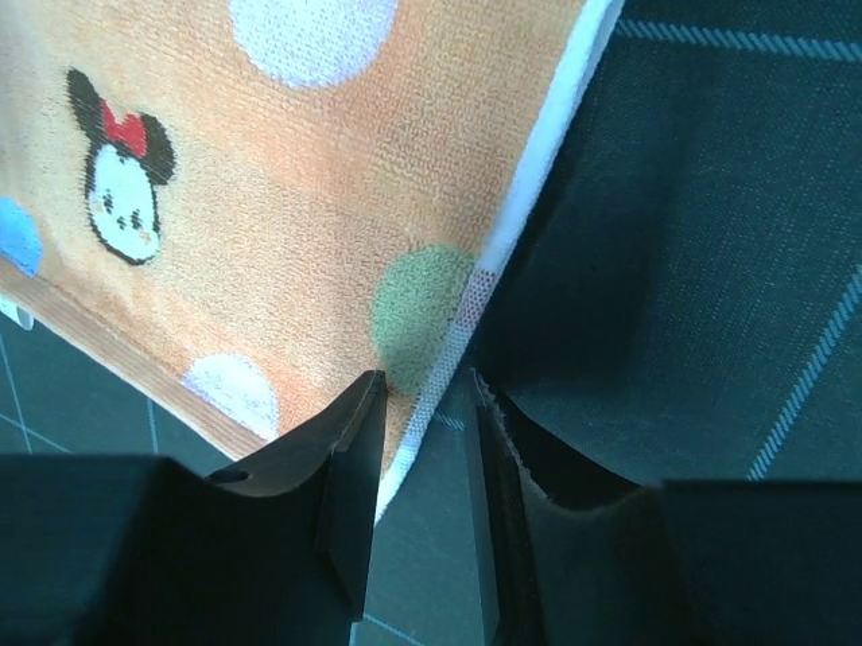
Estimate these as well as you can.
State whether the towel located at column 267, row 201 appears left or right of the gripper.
Left
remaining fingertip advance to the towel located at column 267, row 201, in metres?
0.042 metres
